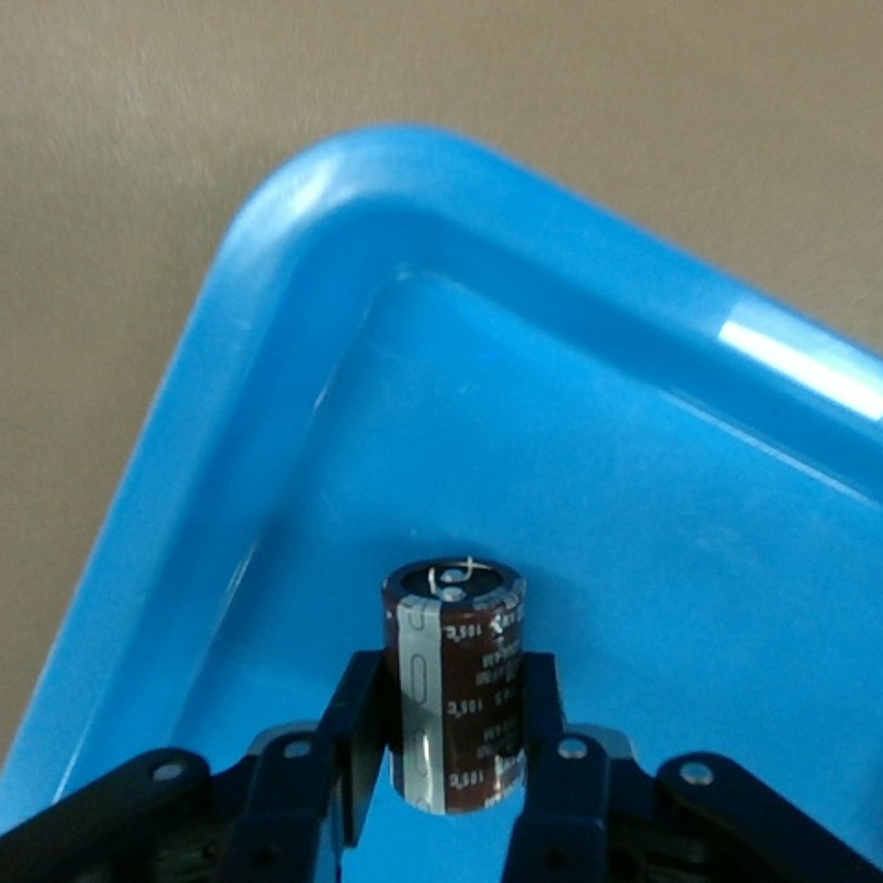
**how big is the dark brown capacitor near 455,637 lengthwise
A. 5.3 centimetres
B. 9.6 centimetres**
A

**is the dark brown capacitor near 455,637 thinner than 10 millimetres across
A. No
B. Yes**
A

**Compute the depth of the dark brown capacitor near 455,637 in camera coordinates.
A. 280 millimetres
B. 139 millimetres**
B

